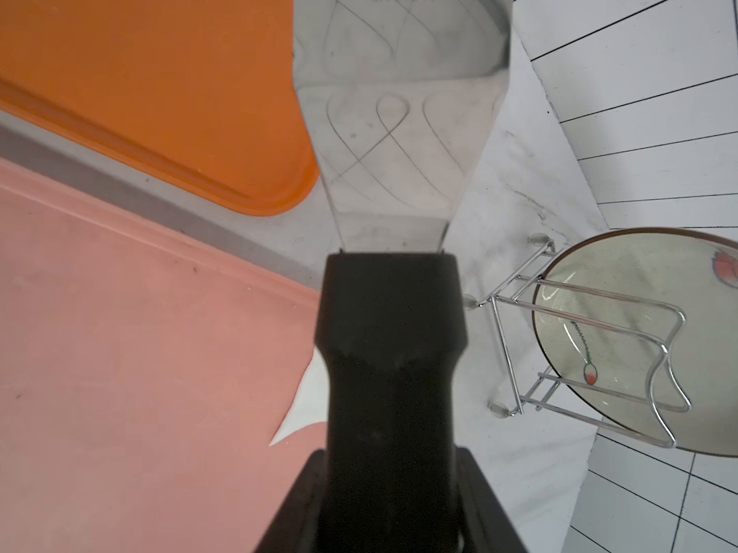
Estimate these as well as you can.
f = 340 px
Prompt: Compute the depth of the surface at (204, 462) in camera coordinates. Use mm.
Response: Approx. 186 millimetres

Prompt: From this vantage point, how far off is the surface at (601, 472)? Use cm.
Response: Approx. 51.5 centimetres

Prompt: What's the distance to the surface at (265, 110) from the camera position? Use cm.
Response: Approx. 18.8 centimetres

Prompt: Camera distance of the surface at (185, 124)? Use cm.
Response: Approx. 16.9 centimetres

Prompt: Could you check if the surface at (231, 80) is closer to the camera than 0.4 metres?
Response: Yep

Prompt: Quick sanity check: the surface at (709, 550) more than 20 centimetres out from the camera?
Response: Yep

